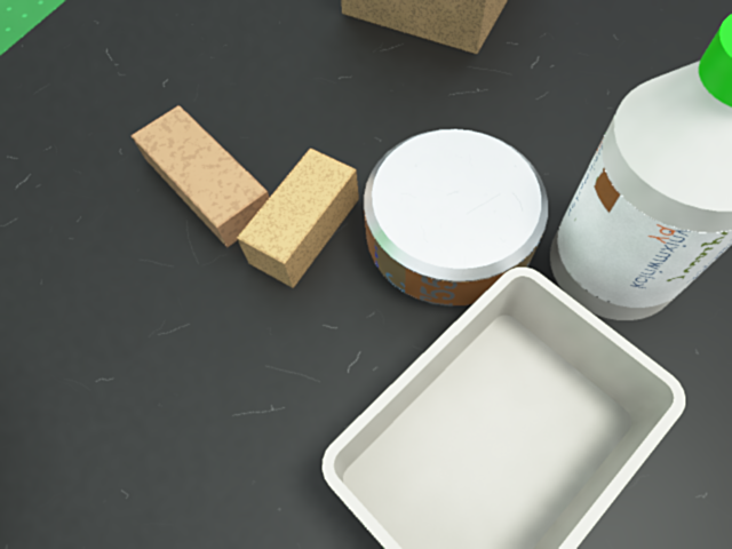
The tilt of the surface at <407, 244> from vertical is 89°.
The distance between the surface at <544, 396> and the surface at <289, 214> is 5.6 inches.
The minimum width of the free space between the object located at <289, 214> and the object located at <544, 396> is 3.1 inches.
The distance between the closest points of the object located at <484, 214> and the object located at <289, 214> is 0.4 inches.
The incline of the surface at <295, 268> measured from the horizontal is 90°.
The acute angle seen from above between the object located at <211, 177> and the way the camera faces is 37°.
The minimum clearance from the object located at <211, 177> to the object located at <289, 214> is 0.3 inches.
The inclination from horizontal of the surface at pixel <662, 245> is 90°.
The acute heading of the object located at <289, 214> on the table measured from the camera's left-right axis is 58°.
